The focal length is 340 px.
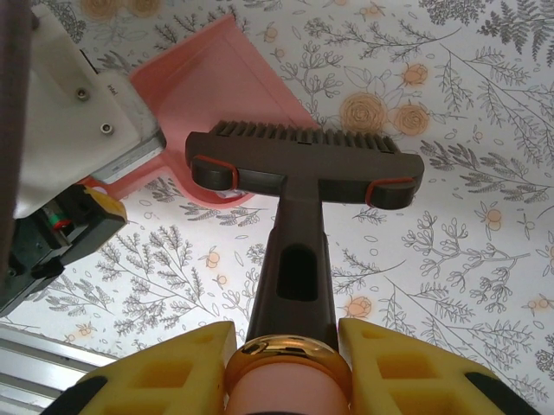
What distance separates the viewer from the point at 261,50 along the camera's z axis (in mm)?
295

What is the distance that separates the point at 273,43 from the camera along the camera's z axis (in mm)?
294

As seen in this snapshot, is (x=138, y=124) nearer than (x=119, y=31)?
Yes

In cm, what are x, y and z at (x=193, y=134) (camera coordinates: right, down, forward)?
(-5.4, -4.6, 21.2)

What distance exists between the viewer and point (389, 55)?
287 mm

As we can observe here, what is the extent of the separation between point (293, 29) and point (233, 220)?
0.573ft

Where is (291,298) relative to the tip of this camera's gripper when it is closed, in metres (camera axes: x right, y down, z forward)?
(0.002, -0.009, 0.004)

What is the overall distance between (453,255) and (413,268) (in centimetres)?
3.4

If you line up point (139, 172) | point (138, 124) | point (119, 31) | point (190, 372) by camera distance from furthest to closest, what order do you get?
point (119, 31) > point (139, 172) > point (138, 124) > point (190, 372)

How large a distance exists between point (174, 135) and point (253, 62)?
9.3 cm

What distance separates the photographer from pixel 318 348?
0.249 feet

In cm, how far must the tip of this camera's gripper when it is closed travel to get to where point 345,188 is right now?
10.4

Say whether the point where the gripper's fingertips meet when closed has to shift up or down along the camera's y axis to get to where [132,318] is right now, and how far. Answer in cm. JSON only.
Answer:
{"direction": "down", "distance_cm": 6.1}

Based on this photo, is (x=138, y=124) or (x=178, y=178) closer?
(x=138, y=124)

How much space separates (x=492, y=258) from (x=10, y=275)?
325mm

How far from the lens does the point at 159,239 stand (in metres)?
0.293

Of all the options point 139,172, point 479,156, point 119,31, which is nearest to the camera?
point 139,172

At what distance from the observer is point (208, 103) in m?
0.292

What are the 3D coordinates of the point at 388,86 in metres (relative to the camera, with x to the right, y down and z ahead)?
(0.092, -0.103, 0.286)

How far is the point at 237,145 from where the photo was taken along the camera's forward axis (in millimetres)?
201

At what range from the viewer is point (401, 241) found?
279mm

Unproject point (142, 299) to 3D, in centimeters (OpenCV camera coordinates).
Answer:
(-11.9, 8.0, 29.2)

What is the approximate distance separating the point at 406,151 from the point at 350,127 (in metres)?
0.051

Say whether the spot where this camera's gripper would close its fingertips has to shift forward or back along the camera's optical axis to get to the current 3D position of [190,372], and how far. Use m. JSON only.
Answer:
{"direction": "back", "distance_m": 0.025}

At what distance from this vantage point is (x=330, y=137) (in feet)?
0.751

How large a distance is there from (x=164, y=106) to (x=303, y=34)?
136mm

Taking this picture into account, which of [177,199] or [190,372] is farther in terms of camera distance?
[177,199]
